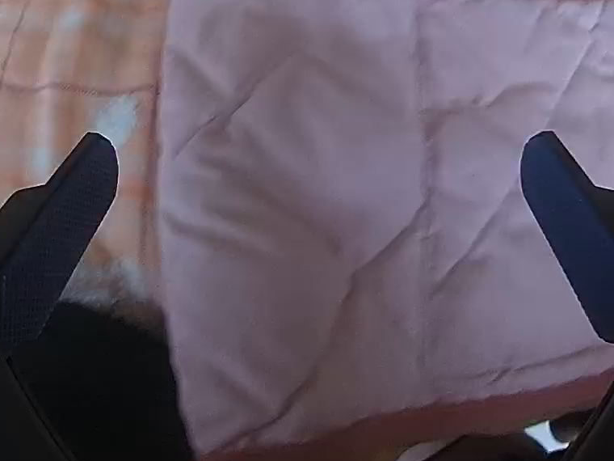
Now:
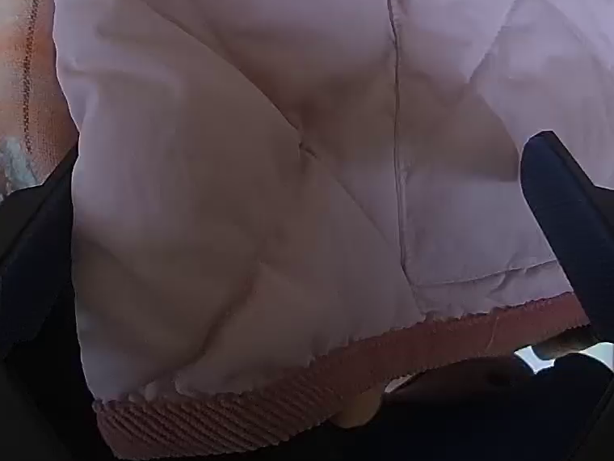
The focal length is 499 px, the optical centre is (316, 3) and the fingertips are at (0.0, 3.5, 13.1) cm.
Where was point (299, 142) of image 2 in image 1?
[349, 276]
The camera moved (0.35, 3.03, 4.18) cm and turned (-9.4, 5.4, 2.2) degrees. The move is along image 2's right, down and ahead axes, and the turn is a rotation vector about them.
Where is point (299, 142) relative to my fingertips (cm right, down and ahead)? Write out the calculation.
In image 1: (349, 276)
Lens distortion: too large to triangulate
Estimated depth ≈ 10.9 cm
Right of the camera = (x - centre x) · depth / focal length = (299 - 316) · 10.9 / 499 = -0.4 cm
Down from the camera = (y - centre y) · depth / focal length = (142 - 3) · 10.9 / 499 = 3.0 cm
From the fingertips = (right, down, depth) - fingertips = (-0.4, 3.0, 10.9) - (0.0, 3.5, 13.1) = (-0.4, -0.5, -2.2) cm
Between the fingers? yes
